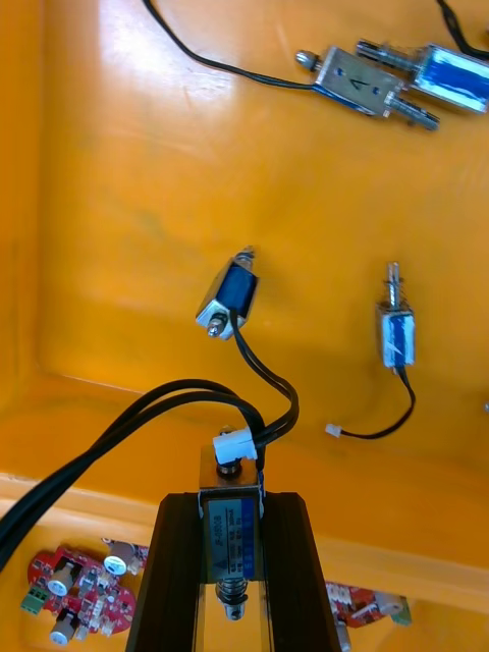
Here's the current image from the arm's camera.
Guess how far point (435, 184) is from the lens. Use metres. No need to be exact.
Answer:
0.17 metres.
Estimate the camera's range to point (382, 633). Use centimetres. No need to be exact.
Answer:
32 centimetres.
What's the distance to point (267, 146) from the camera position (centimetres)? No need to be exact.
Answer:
17 centimetres.
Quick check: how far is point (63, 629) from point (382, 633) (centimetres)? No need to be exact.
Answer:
25 centimetres.
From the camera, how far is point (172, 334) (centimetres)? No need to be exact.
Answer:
21 centimetres.
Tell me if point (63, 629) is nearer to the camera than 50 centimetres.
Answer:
Yep.
